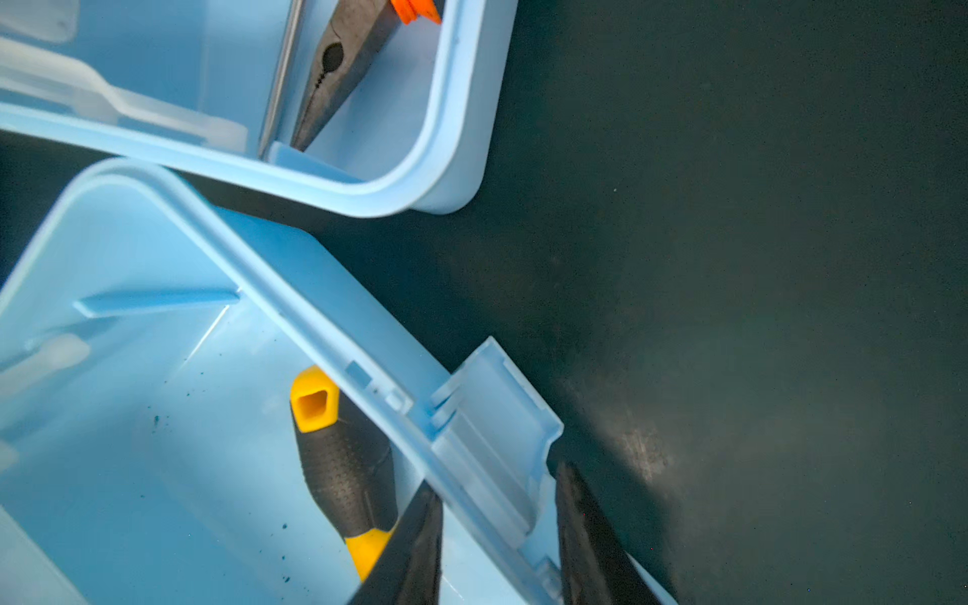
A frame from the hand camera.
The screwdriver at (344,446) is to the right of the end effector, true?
No.
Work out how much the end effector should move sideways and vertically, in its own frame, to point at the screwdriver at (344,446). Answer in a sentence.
The alignment correction needed for the screwdriver at (344,446) in the gripper's own frame is 2.2 inches left and 0.8 inches down.
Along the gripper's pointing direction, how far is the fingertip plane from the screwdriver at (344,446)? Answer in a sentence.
Projected onto the approach axis, the distance from the fingertips to the screwdriver at (344,446) comes to 1.3 inches.
